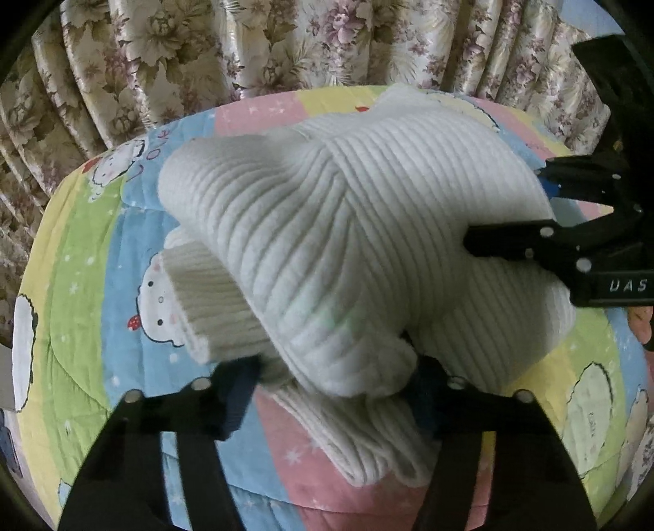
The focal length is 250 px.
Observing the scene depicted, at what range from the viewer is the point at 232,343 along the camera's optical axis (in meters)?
0.091

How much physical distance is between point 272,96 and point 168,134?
157 mm

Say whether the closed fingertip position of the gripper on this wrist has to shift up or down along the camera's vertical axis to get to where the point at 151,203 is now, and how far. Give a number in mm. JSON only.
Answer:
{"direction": "up", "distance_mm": 96}

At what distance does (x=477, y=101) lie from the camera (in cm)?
35.8

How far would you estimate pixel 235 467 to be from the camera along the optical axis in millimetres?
98

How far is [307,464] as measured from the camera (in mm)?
102

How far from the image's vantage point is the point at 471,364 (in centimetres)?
9.5

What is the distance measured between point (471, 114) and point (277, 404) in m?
0.471

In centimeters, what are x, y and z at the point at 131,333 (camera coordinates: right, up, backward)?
(-13.5, -4.5, -13.1)

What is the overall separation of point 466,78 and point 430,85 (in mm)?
135

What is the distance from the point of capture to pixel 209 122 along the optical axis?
0.261m

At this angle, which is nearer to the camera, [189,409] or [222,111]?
[189,409]

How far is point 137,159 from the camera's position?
22.7 cm

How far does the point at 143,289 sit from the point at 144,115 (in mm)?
452

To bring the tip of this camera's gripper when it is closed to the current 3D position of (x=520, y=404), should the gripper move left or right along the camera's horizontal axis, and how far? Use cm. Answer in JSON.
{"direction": "right", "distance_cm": 5.8}

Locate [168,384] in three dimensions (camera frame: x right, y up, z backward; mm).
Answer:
(-96, -70, -118)

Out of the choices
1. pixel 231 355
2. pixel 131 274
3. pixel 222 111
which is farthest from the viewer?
pixel 222 111

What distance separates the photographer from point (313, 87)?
0.491 meters

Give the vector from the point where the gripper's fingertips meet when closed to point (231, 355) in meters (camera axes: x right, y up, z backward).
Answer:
(-0.038, 0.000, 0.041)

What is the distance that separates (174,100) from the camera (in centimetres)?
37.1

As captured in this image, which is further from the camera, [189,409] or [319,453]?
[319,453]

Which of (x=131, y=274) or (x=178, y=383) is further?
(x=131, y=274)

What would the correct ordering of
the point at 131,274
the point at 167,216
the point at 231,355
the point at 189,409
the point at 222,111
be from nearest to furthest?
the point at 189,409 → the point at 231,355 → the point at 131,274 → the point at 167,216 → the point at 222,111

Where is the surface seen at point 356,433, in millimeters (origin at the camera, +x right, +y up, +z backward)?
(12, -70, -90)

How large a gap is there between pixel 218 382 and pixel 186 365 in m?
0.070

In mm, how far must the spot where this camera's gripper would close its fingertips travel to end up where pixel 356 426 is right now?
53

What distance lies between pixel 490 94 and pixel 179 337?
2.864 feet
